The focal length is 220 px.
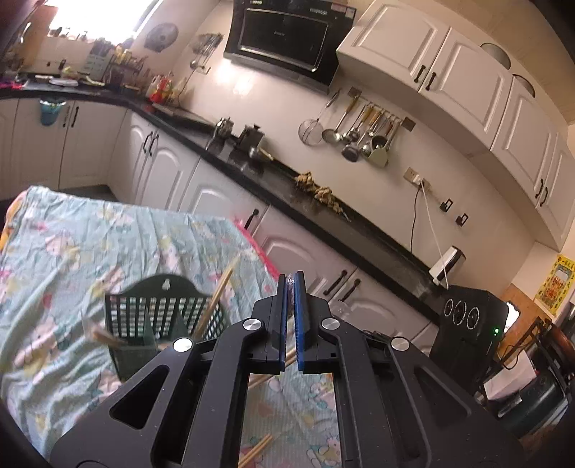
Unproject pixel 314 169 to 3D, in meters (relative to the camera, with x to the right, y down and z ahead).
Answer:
(0.159, -0.356, 1.271)

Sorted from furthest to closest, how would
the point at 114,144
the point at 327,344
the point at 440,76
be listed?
the point at 114,144
the point at 440,76
the point at 327,344

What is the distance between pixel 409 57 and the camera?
2.283 feet

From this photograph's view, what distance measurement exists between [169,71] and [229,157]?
4.793 ft

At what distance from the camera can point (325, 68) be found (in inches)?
39.40

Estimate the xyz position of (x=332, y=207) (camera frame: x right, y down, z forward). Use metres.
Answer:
(0.235, -0.116, 1.134)

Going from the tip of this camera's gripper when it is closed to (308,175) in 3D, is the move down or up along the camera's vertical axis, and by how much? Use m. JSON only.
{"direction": "up", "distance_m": 0.320}

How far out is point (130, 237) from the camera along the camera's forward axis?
1.447 feet

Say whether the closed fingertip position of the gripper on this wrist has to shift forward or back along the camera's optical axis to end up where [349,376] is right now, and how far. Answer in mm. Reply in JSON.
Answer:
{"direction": "back", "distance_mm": 79}

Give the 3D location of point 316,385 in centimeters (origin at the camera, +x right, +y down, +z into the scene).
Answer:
(6.2, 33.0, 38.4)

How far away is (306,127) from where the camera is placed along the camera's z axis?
1205 millimetres

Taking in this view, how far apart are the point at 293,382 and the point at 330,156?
3.777 feet

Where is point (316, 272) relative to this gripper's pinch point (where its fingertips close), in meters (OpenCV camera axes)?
(0.107, 0.122, 0.665)

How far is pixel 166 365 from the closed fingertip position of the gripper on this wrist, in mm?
87

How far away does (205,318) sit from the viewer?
296 millimetres

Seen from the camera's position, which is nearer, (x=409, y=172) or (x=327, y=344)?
(x=327, y=344)

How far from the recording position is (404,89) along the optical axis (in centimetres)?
79.8

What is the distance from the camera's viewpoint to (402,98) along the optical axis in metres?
0.899

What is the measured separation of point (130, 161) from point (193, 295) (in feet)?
4.057

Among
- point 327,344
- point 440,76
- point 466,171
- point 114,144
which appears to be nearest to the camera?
point 327,344

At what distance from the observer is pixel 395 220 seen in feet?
3.832

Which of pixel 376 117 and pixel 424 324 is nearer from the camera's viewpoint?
pixel 424 324

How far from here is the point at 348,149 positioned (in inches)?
46.60

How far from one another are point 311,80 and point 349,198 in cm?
74.7

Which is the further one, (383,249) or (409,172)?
(409,172)

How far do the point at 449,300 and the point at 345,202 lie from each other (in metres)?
1.115

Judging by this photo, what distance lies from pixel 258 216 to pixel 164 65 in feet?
5.835
